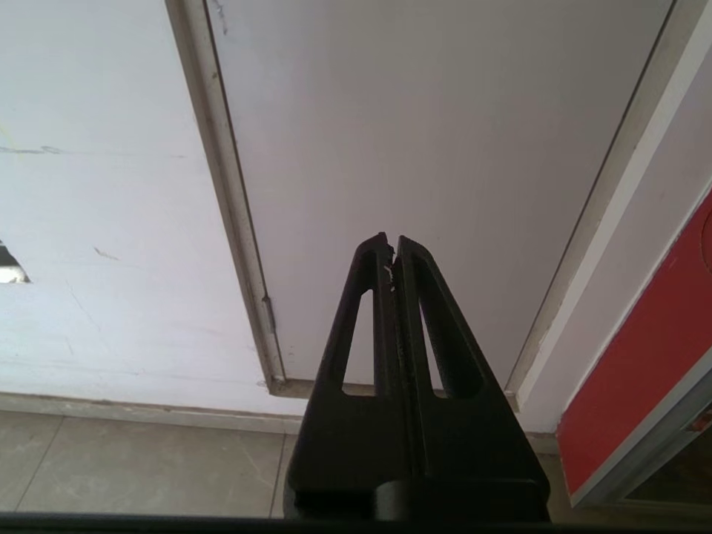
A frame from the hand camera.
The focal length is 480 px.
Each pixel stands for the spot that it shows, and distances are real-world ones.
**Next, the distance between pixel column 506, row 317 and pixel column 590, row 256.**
0.199 m

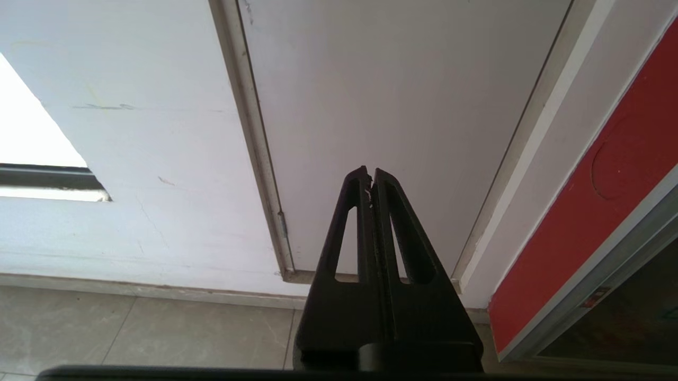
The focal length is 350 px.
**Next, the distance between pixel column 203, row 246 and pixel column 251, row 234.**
0.173 m

